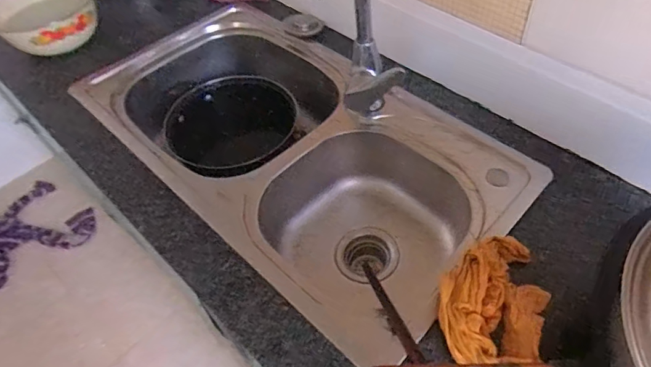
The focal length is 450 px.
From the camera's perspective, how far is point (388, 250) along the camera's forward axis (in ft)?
2.58

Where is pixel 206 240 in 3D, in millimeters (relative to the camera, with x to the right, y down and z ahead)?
(-165, 80, 655)

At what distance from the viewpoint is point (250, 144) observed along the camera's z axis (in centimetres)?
99.4

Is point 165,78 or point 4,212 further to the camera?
point 4,212

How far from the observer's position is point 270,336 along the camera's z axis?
0.56m

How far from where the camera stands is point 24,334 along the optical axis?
4.627ft

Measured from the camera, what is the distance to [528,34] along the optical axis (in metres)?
0.62

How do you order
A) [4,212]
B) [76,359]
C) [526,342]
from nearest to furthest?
[526,342], [76,359], [4,212]

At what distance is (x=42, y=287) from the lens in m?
1.49

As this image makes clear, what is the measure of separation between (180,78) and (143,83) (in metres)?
0.07

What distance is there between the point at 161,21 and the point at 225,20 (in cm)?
35.4

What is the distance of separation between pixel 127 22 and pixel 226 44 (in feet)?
1.28

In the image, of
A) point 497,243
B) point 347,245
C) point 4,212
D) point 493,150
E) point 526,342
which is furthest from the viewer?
point 4,212

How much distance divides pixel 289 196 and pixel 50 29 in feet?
1.73

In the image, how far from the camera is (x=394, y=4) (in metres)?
0.78

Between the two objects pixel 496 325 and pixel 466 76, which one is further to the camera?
pixel 466 76

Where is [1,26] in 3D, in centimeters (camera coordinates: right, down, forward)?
(-60.0, -29.4, 89.4)

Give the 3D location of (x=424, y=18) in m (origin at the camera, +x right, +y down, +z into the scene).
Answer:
(0.171, -0.284, 0.760)

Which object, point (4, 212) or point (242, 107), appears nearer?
point (242, 107)

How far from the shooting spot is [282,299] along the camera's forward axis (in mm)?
588

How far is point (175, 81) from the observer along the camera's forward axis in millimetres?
944

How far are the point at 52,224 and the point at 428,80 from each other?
1481 millimetres

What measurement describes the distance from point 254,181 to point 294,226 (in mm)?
130
